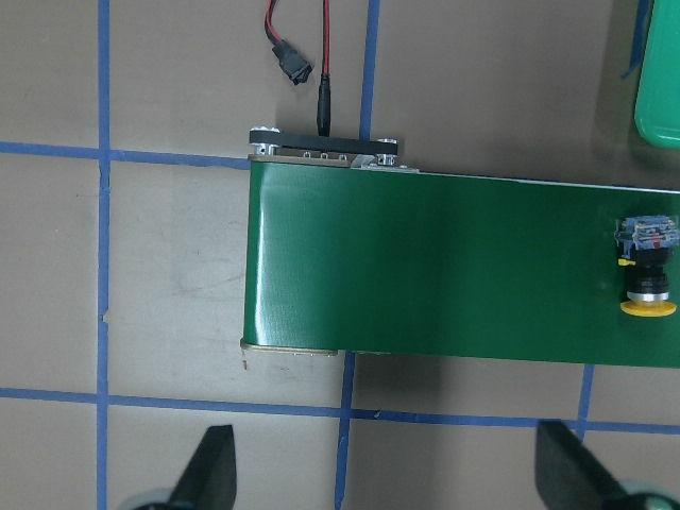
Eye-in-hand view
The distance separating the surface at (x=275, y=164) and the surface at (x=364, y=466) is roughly 318 mm.
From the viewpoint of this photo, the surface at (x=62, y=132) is 450 mm away.
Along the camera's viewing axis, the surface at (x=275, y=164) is 387 mm out.
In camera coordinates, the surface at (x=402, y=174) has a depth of 391 mm.
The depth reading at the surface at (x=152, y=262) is 468 mm.
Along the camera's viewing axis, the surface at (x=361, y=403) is 492 mm out.
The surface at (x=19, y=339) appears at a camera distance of 476 mm.
